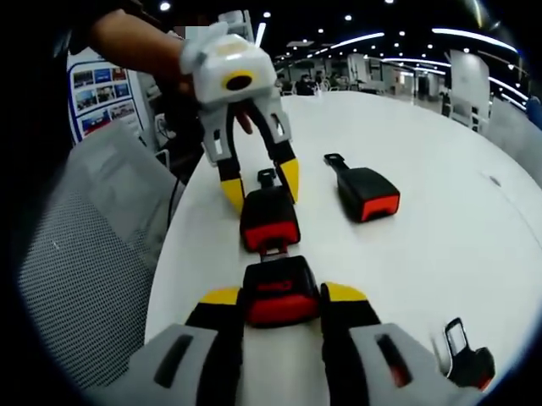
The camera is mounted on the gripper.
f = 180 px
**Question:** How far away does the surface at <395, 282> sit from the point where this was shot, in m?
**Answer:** 0.109

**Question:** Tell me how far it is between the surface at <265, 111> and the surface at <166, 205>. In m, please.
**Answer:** 0.216

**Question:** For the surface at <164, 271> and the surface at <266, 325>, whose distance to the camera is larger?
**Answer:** surface at <164, 271>

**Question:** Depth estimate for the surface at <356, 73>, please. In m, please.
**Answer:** 4.056

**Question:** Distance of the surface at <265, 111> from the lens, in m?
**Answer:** 0.170

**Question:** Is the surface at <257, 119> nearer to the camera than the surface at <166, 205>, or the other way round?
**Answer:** surface at <257, 119>

